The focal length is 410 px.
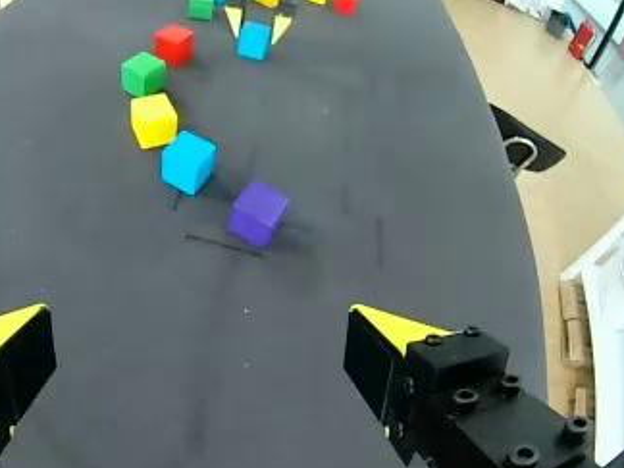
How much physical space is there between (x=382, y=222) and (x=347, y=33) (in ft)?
1.00

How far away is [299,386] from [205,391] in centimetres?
5.7

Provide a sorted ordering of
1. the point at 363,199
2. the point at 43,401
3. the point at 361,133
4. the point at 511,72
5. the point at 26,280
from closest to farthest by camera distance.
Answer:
the point at 43,401, the point at 26,280, the point at 363,199, the point at 361,133, the point at 511,72

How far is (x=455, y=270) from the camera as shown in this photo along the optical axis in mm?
325

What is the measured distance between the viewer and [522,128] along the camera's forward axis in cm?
91.0

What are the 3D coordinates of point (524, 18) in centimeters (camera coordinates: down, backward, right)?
(-195.8, -324.9, 226.2)

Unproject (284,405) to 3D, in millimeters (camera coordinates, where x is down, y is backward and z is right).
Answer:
(104, -232, -12)

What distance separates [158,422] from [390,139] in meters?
0.32

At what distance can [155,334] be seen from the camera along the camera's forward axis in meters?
0.23

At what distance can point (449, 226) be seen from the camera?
0.35m

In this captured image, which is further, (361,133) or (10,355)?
(361,133)

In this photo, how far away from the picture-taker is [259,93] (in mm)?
381

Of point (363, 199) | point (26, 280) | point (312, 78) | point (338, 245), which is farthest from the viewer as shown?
point (312, 78)

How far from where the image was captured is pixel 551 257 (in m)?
1.51

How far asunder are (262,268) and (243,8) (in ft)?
1.00

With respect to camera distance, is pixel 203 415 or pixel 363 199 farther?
pixel 363 199

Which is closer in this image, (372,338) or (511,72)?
(372,338)

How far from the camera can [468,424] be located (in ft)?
0.20

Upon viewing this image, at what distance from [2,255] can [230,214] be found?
168mm

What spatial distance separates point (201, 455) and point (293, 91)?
13.25 inches

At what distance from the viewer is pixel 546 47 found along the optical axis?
295.2cm

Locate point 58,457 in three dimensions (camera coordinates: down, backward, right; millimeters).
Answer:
(134, -171, -129)

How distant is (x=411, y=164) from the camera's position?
0.38m
